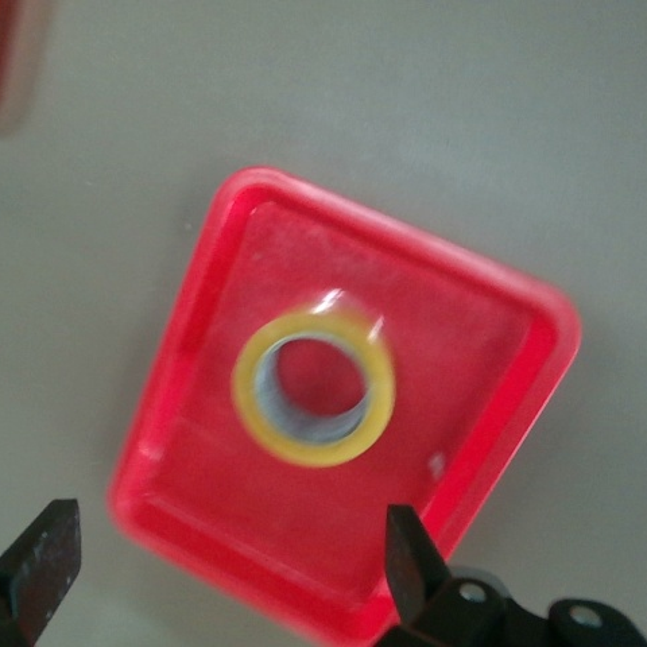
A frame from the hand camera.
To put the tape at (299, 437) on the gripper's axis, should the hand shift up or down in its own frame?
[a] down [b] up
a

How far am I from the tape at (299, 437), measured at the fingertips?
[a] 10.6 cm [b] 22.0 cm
b

